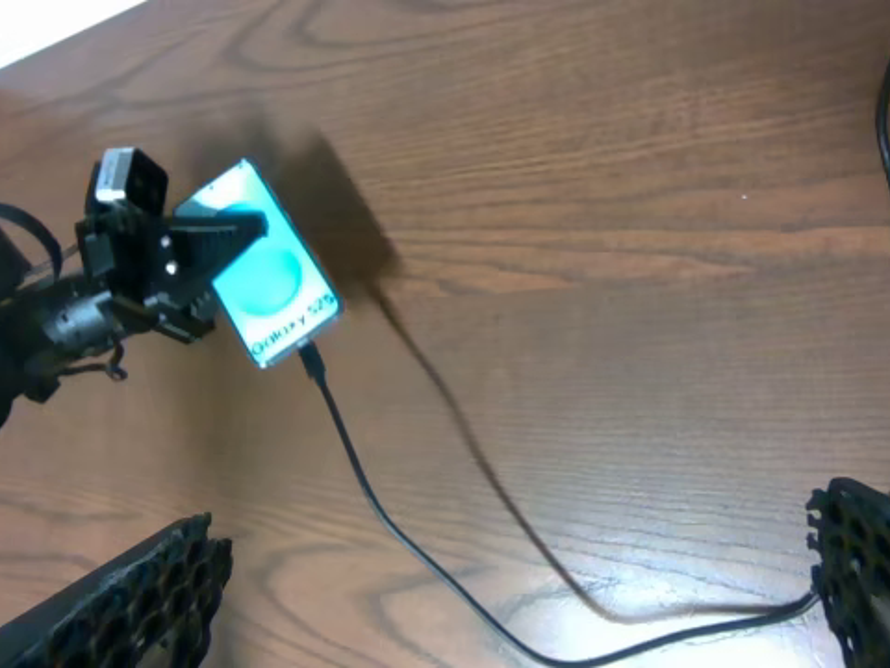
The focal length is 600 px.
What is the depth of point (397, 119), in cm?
46.6
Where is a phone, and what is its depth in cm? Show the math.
Location: (273, 288)
Edge pixels: (216, 289), (298, 236)
Span in the image = √((298 - 216)² + (289 - 236)²) = 98 px
True span ≈ 6.6 cm
Depth = focal length · true span / span in the image = 600 · 6.6 / 98 = 40.4 cm
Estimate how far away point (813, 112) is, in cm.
33.1
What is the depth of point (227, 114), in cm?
56.0
